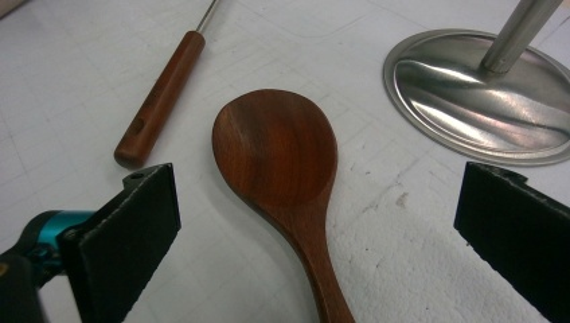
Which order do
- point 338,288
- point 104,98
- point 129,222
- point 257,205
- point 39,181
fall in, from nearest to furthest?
point 129,222, point 338,288, point 257,205, point 39,181, point 104,98

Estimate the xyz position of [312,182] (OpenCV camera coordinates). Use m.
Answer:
(0.015, 0.011, 0.155)

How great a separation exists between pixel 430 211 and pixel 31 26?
37.9 centimetres

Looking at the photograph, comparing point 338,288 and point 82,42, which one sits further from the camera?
point 82,42

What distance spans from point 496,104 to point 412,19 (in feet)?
0.40

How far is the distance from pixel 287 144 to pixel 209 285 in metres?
0.09

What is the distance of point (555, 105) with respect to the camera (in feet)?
0.62

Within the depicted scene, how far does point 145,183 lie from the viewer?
0.08 meters

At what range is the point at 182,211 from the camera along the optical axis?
0.16 metres

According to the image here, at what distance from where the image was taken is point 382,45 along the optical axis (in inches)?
9.66

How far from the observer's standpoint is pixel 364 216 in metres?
0.16

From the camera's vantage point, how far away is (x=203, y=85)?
22.2 centimetres

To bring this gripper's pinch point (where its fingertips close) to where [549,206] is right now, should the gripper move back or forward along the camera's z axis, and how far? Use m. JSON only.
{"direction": "back", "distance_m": 0.048}

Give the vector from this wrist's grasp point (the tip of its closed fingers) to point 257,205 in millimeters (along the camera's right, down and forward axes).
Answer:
(-23, 14, 37)

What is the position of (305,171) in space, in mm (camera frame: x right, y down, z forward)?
(12, 6, 161)

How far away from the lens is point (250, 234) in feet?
0.50

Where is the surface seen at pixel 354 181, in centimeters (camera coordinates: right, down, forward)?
(4.0, 1.1, 17.1)

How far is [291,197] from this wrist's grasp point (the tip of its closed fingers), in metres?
0.04

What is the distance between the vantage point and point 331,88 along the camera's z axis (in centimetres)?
21.5

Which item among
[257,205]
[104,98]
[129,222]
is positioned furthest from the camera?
[104,98]

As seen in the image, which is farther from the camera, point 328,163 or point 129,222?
point 328,163

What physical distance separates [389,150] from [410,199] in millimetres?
35

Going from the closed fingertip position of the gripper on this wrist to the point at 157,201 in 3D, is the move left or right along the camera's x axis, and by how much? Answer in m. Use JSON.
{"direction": "left", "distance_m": 0.044}

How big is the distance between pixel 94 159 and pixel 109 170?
1.5cm

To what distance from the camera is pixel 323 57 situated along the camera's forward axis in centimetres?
23.8

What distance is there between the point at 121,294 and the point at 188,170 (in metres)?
0.12

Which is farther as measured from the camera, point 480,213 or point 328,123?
point 328,123
